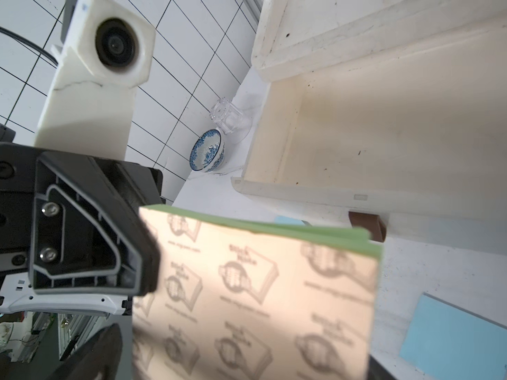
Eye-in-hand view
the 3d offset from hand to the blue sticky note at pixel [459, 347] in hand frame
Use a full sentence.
The hand-frame displacement from the fingertips to the blue sticky note at pixel [459, 347] is 10 inches right, 6 inches down and 4 inches forward.

